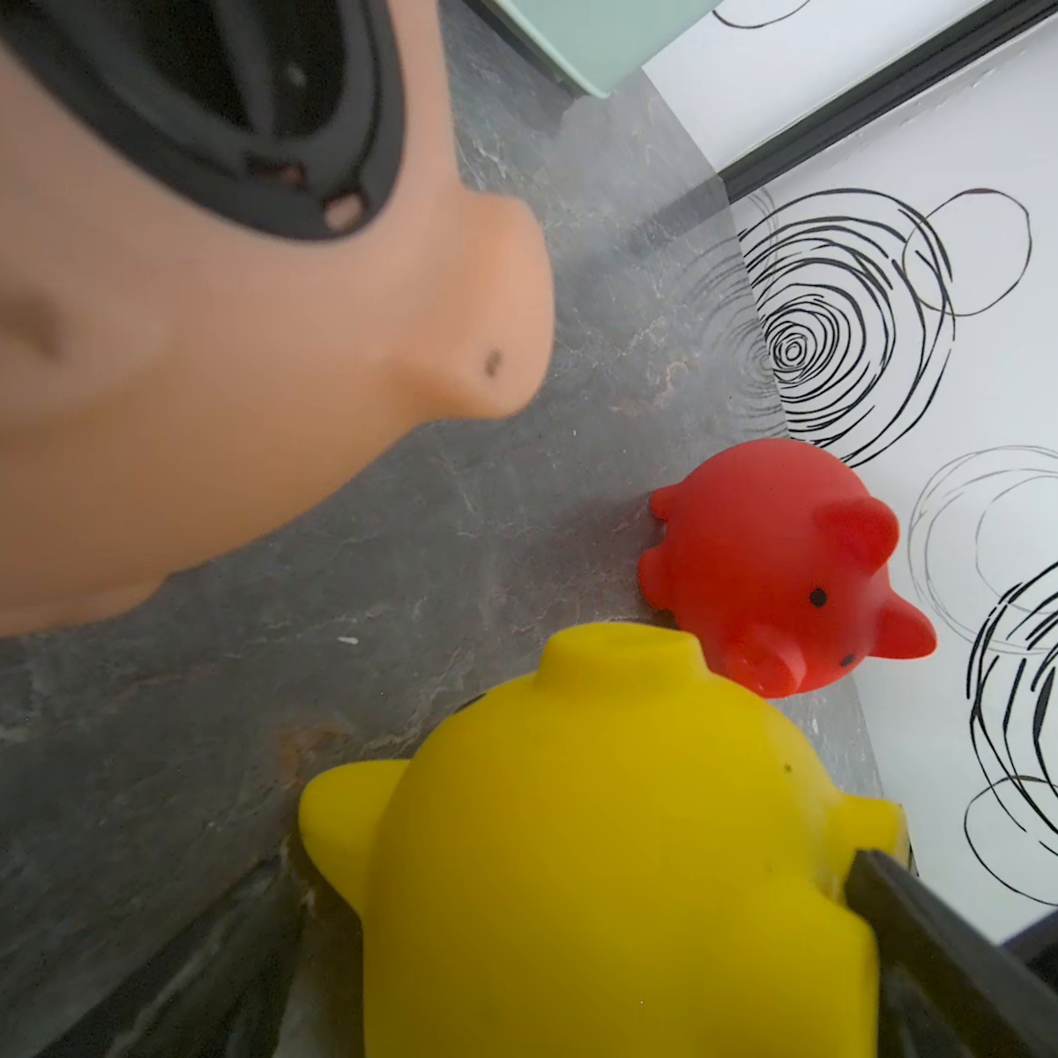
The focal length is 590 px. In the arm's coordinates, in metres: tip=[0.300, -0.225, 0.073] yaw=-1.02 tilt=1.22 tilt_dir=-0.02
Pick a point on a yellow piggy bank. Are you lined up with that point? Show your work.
Yellow piggy bank: at (590, 872)
Spot straight below the gripper: (570, 870)
Gap right in the image: about -0.010 m (measured in the arm's xy plane; from this camera angle, the point appears right of the landing spot)
Gap up in the image: about 0.000 m
Image right, in the arm's axes = (cos(yaw), sin(yaw)) = (cos(-1.02), sin(-1.02)) = (0.523, -0.852)
Image up, in the arm's axes = (-sin(yaw), cos(yaw)) = (0.852, 0.523)
Move = gap right * image right + gap up * image up = -0.010 * (0.523, -0.852) + 0.000 * (0.852, 0.523) = (-0.005, 0.009) m
Target = tip + move = (0.300, -0.225) + (-0.005, 0.009) = (0.295, -0.216) m
Distance to move = sqrt((-0.005)^2 + 0.009^2) = 0.010 m
Lined up (within 0.02 m)? 0.010 < 0.02, so yes
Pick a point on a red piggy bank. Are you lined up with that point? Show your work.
Red piggy bank: at (766, 567)
Spot straight below the gripper: (570, 870)
Gap right in the image: about 0.143 m
Gap up in the image: about 0.097 m
Image right, in the arm's axes = (cos(yaw), sin(yaw)) = (cos(-1.02), sin(-1.02)) = (0.523, -0.852)
Image up, in the arm's axes = (-sin(yaw), cos(yaw)) = (0.852, 0.523)
Move = gap right * image right + gap up * image up = 0.143 * (0.523, -0.852) + 0.097 * (0.852, 0.523) = (0.157, -0.071) m
Target = tip + move = (0.300, -0.225) + (0.157, -0.071) = (0.457, -0.296) m
Distance to move = sqrt(0.157^2 + (-0.071)^2) = 0.172 m
Lined up (within 0.02 m)? 0.172 >= 0.02, so no
